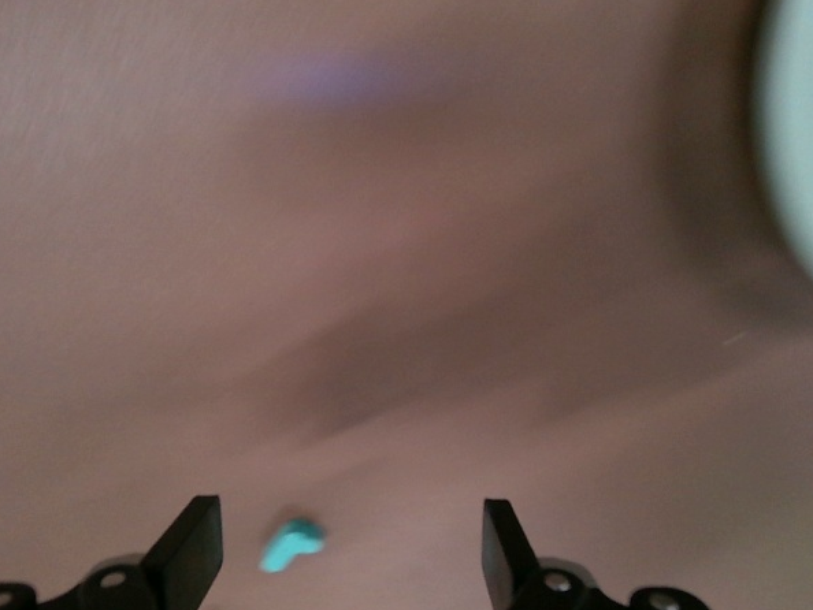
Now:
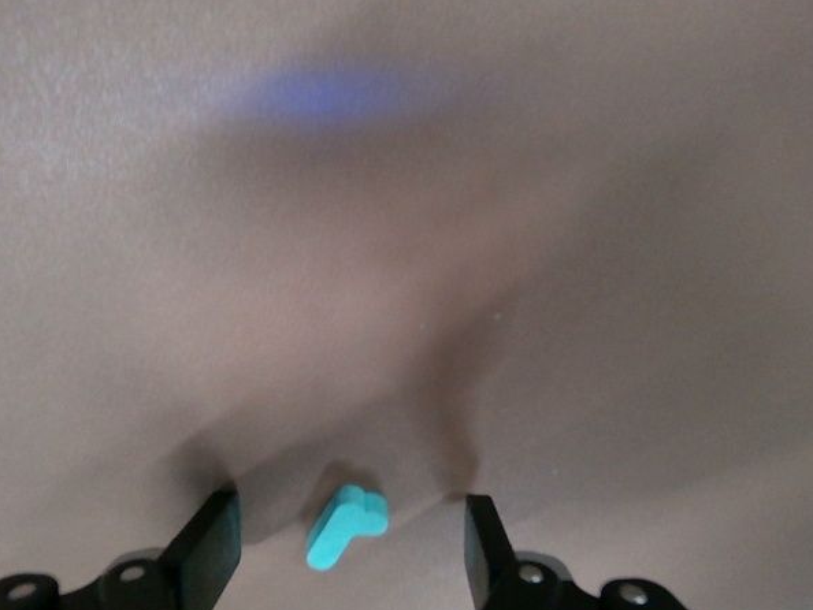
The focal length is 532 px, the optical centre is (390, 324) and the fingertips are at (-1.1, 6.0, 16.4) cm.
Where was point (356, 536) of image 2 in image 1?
[298, 552]
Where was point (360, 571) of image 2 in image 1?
[301, 573]
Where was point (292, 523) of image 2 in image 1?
[248, 542]
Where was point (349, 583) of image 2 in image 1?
[290, 581]
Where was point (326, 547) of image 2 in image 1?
[274, 558]
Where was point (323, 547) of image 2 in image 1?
[272, 558]
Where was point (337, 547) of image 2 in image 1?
[283, 558]
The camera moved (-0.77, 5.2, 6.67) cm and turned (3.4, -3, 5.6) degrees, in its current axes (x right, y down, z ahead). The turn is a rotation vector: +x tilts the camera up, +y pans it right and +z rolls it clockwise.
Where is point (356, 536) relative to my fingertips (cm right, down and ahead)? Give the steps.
Match in image 1: (298, 552)
Lens distortion: small
Corrected for the turn = (298, 552) rotated by (-3.4, 3, -5.6) degrees = (349, 595)
Shift in y = 595 - 536 = 59 px
Pixels from centre = 595 - 324 = 271 px
Depth = (focal length * move down - pixels from centre * move ahead) / shift = (532 * 5.2 - 271 * 6.67) / 59 = (2766.4 - 1807.57) / 59 = 958.83 / 59 = 16.3 cm
Right of the camera = (x - centre x) * depth / focal length = (356 - 390) * 16.3 / 532 = -1.0 cm
Down from the camera = (y - centre y) * depth / focal length = (536 - 324) * 16.3 / 532 = 6.5 cm
Offset = (right, down, depth) - fingertips = (-1.0, 6.5, 16.3) - (-1.1, 6.0, 16.4) = (0.1, 0.5, -0.1) cm
Between the fingers? yes
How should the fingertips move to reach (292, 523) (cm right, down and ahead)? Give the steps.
Match in image 1: (248, 542)
Lens distortion: small
Corrected for the turn = (248, 542) rotated by (-3.4, 3, -5.6) degrees = (298, 589)
Shift in y = 589 - 523 = 66 px
Pixels from centre = 589 - 324 = 265 px
Depth = (focal length * move down - pixels from centre * move ahead) / shift = (532 * 5.2 - 265 * 6.67) / 66 = (2766.4 - 1767.55) / 66 = 998.85 / 66 = 15.1 cm
Right of the camera = (x - centre x) * depth / focal length = (292 - 390) * 15.1 / 532 = -2.8 cm
Down from the camera = (y - centre y) * depth / focal length = (523 - 324) * 15.1 / 532 = 5.6 cm
Offset = (right, down, depth) - fingertips = (-2.8, 5.6, 15.1) - (-1.1, 6.0, 16.4) = (-1.7, -0.4, -1.3) cm
Between the fingers? yes
